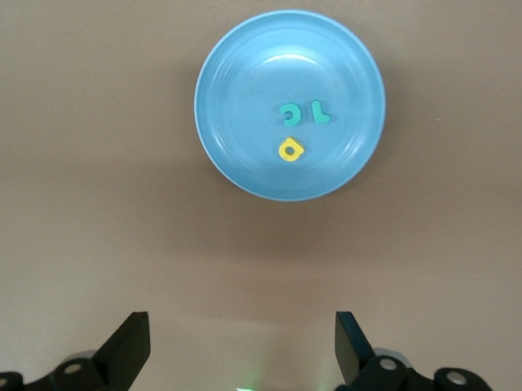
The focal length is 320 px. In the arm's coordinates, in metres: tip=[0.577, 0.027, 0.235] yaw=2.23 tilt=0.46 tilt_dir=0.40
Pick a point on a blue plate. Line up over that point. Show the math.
Blue plate: pixel (289, 101)
Going straight down, the gripper lands at: (278, 151)
Offset right in the picture ≈ 0.011 m
Offset up in the picture ≈ 0.055 m
Picture right, in the arm's axes = (cos(yaw), sin(yaw)) = (cos(2.23), sin(2.23)) = (-0.612, 0.790)
Picture up, in the arm's axes = (-sin(yaw), cos(yaw)) = (-0.790, -0.612)
Move = offset right × picture right + offset up × picture up = 0.011 × (-0.612, 0.790) + 0.055 × (-0.790, -0.612) = (-0.050, -0.025) m
Goal = tip + move = (0.577, 0.027) + (-0.050, -0.025) = (0.527, 0.002) m
Length of the move = √((-0.050)² + (-0.025)²) = 0.056 m
Lined up before the move (within 0.02 m)? 0.056 ≥ 0.02, so no
